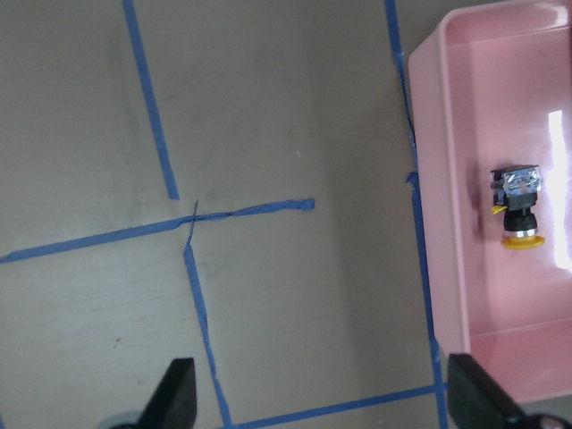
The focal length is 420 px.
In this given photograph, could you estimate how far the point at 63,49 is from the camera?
380 millimetres

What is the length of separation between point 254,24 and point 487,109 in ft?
0.774

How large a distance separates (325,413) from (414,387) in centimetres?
10.1

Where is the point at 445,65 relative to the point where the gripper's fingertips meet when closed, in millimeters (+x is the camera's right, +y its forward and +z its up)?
(103, 141, 167)

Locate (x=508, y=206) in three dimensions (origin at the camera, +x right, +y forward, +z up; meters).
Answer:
(0.209, 0.390, 0.009)

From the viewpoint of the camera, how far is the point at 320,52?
15.26 inches

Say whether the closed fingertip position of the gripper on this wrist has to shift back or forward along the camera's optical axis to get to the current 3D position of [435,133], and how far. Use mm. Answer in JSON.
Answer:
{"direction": "forward", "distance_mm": 178}

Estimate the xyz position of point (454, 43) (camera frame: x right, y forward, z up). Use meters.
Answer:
(0.156, 0.386, 0.161)

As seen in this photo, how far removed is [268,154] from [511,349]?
1.054 ft

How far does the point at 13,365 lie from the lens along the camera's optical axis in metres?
0.436

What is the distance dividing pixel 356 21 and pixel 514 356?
365 millimetres

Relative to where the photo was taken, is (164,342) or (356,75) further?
(164,342)

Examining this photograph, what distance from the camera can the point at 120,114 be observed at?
0.392 meters

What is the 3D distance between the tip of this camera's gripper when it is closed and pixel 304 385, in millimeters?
316

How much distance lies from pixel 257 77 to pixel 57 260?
0.270m

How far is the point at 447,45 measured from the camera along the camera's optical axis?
15.24 inches

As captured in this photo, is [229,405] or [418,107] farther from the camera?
[229,405]

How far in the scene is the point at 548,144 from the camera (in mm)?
408

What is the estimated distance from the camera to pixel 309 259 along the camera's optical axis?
425 mm

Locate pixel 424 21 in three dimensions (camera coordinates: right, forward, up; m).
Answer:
(0.128, 0.385, 0.181)

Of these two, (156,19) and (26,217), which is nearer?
(156,19)

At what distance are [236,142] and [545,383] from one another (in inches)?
14.37

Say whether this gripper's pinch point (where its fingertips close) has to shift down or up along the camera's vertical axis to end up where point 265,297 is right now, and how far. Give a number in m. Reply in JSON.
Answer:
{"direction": "down", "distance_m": 0.026}

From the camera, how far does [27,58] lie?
38.1 cm

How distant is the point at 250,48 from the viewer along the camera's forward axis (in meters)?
0.385
